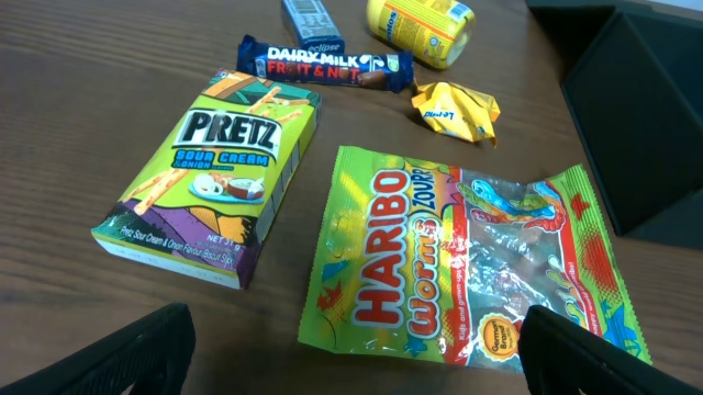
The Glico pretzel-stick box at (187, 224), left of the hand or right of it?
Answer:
Left.
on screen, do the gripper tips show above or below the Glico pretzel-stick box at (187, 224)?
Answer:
Below.
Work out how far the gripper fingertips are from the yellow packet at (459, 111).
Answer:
224 mm.
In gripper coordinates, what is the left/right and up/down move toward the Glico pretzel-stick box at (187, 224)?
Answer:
Left: 86 mm and down: 21 mm.
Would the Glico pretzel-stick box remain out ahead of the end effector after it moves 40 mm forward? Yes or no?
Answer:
Yes.
